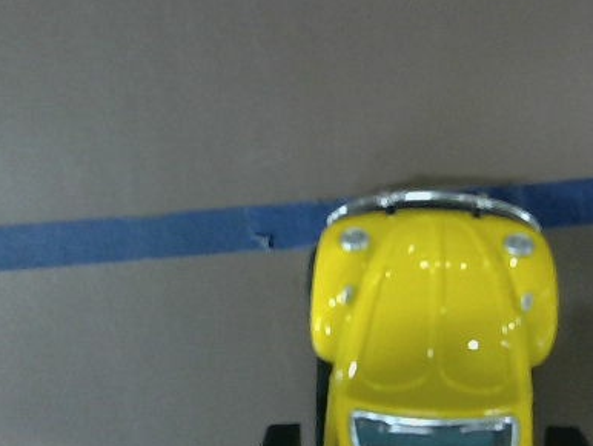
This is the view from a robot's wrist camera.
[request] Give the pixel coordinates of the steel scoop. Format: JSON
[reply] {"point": null}
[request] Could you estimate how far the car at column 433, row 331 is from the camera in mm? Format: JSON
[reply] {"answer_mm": 138}
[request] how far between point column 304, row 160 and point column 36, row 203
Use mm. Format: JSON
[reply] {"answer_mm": 63}
